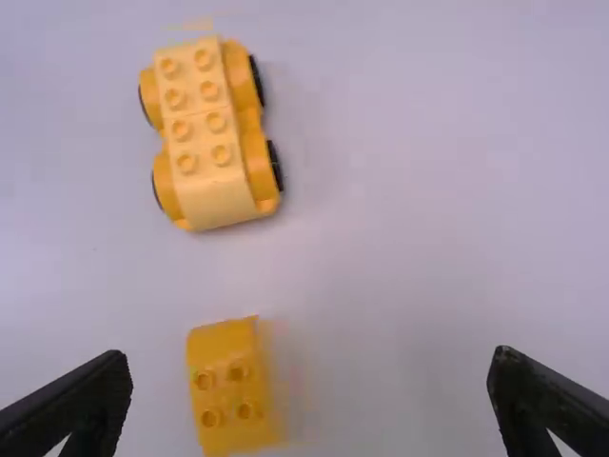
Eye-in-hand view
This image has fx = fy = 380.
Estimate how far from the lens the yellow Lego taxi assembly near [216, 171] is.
The yellow Lego taxi assembly near [216, 171] lies at roughly 164 mm from the camera.
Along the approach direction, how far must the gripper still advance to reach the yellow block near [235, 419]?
In the gripper's forward direction, the gap from the tips to the yellow block near [235, 419] measures 39 mm.
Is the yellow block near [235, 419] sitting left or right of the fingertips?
To reach the yellow block near [235, 419], the hand has to go left.
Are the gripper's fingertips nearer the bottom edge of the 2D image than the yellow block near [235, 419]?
No.
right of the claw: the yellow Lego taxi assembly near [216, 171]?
No.
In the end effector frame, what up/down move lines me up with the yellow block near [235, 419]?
In the gripper frame, the vertical correction needed to align with the yellow block near [235, 419] is 70 mm down.
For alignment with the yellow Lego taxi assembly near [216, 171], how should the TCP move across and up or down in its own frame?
The in-plane displacement from the gripper axis to the yellow Lego taxi assembly near [216, 171] amounts to 40 mm left and 25 mm up.
